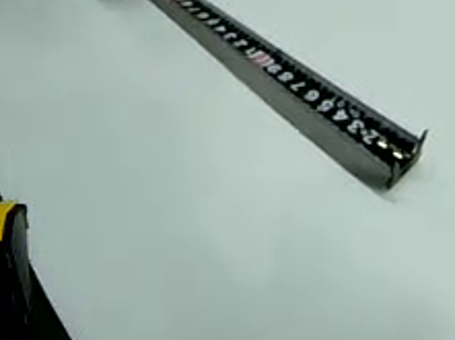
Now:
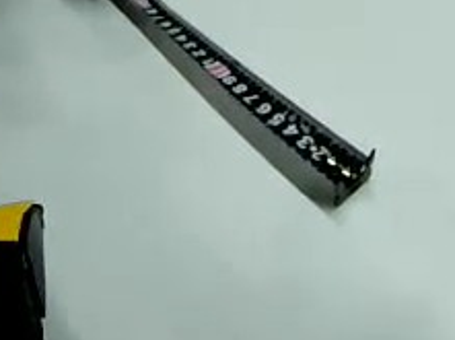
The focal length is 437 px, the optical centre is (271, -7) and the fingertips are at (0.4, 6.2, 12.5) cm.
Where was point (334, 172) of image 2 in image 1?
[386, 154]
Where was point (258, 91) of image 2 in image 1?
[304, 79]
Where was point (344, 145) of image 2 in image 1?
[395, 128]
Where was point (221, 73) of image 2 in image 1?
[265, 61]
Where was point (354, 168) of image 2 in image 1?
[406, 150]
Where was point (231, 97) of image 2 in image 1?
[277, 85]
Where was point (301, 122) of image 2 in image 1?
[350, 107]
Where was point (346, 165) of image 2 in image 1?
[398, 147]
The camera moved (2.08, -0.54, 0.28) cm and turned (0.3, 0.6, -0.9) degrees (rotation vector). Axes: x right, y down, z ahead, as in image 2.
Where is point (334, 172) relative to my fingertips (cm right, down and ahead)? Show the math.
Match in image 1: (386, 154)
Lens distortion: too large to triangulate
Depth ≈ 18.2 cm
Right of the camera ≈ 2.8 cm
Down from the camera ≈ 8.0 cm
From the fingertips = (right, down, depth) − fingertips = (2.8, 8.0, 18.2) − (0.4, 6.2, 12.5) = (2.4, 1.8, 5.7) cm
Between the fingers? no
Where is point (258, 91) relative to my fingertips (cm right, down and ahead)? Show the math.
Match in image 1: (304, 79)
Lens distortion: small
Without the rotation = (304, 79) rotated by (-0.3, -0.6, 0.9) degrees = (298, 82)
Parallax in x = 298 − 258 = 40 px
Pixels from centre = 298 − 271 = 27 px
Depth = (focal length × move right − pixels from centre × move ahead) ÷ parallax = (437 × 2.08 − 27 × 0.28) ÷ 40 = (908.96 − 7.56) ÷ 40 = 901.4 ÷ 40 = 22.5 cm
Right of the camera ≈ -0.7 cm
Down from the camera ≈ 5.2 cm
From the fingertips = (right, down, depth) − fingertips = (-0.7, 5.2, 22.5) − (0.4, 6.2, 12.5) = (-1.1, -1.0, 10.0) cm
Between the fingers? no
